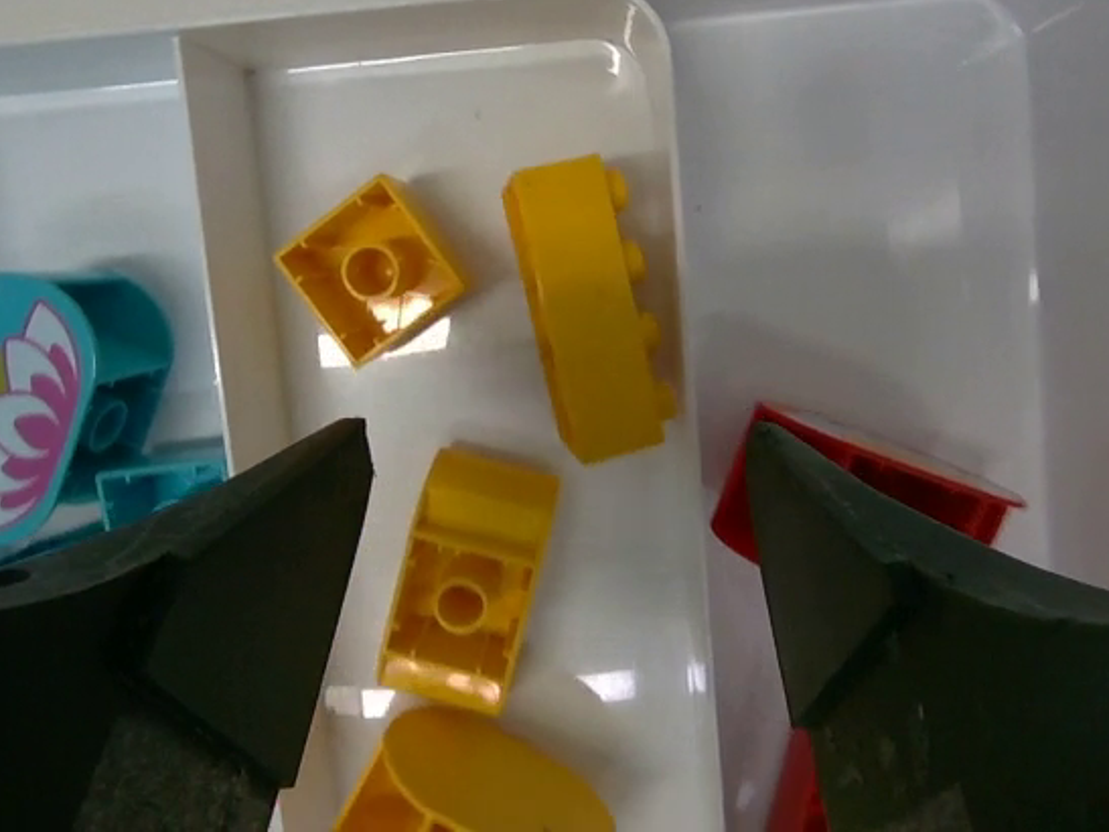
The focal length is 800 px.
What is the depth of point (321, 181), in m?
0.20
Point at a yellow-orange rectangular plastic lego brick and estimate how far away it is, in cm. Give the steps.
Location: (597, 339)
Opposite edges: (557, 163), (626, 452)
Span in the image = √((626 − 557)² + (452 − 163)²) = 297 px
True span ≈ 6.3 cm
Distance from the camera = focal length × true span / span in the image = 800 × 6.3 / 297 = 17.0 cm
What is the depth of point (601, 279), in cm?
16.9
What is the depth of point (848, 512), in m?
0.10
